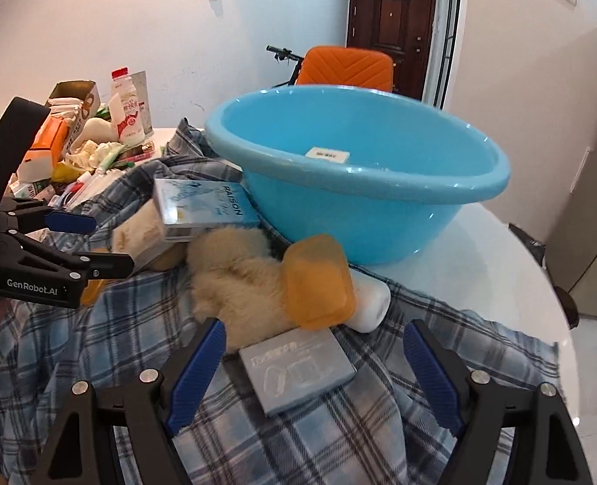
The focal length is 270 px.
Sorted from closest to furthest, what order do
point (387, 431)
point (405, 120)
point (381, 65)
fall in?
point (387, 431)
point (405, 120)
point (381, 65)

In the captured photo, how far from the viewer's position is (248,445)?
0.128m

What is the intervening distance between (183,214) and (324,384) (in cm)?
16.0

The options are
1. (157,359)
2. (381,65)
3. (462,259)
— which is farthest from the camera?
(381,65)

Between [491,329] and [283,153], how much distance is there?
0.715 ft

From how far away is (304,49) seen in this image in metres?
2.059

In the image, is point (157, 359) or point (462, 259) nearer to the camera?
point (157, 359)

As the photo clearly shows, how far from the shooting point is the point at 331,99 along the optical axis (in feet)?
1.129

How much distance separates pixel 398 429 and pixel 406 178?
14.5 centimetres

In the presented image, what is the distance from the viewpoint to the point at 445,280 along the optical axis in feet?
0.776

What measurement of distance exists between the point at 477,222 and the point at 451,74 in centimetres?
129.6

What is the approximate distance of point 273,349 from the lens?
16.6 cm

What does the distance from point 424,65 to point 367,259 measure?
4013 millimetres

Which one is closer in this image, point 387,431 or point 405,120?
point 387,431

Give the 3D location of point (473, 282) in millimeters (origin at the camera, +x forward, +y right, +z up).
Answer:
(234, 182, -40)

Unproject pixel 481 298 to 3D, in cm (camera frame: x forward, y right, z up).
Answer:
(21.8, 18.2, -5.5)

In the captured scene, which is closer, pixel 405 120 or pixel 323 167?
pixel 323 167

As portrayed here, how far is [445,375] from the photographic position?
0.069 metres

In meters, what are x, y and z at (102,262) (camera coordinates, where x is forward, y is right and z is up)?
(0.147, -0.135, -0.012)

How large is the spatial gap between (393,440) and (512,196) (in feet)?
5.578

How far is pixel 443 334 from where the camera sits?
7.10 inches

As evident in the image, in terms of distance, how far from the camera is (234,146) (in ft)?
0.535

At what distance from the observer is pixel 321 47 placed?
83.5 cm
